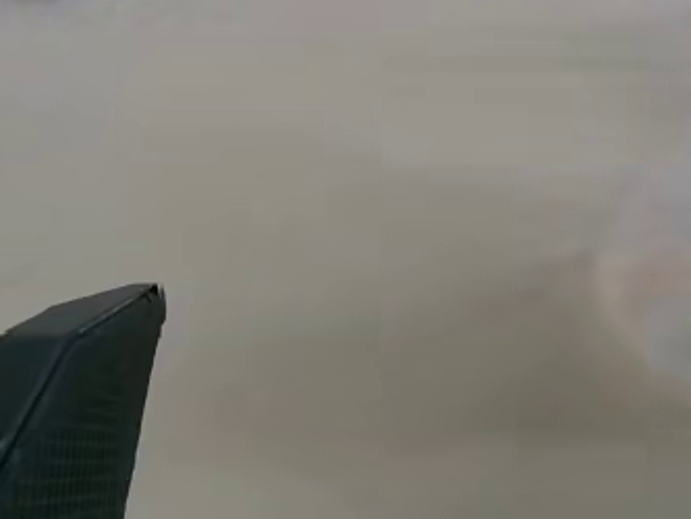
measured depth of the spot at pixel (627, 293):
27.8 centimeters
estimated 3D distance, the spot at pixel (34, 366) to the spot at pixel (565, 260):
24.4 centimeters
distance from camera to the spot at pixel (565, 260):
29.1 centimeters
